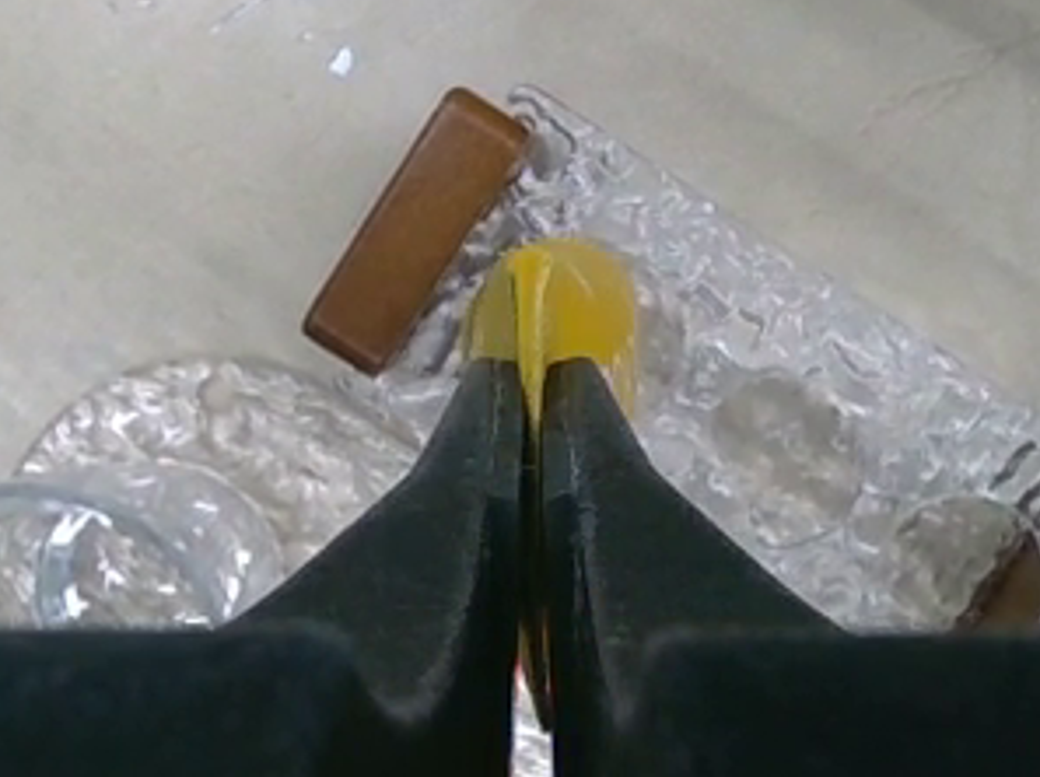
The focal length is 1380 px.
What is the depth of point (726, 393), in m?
0.342
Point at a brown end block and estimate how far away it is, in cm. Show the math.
Pixel: (470, 145)
Edges: (336, 356), (495, 108)
Size in pixels = sqrt((495 - 336)^2 + (356 - 108)^2) = 295 px
Actual size ≈ 5.8 cm
Depth = focal length * actual size / size in pixels = 1380 * 5.8 / 295 = 27.1 cm
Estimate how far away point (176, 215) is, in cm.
35.4
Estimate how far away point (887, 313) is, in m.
0.347
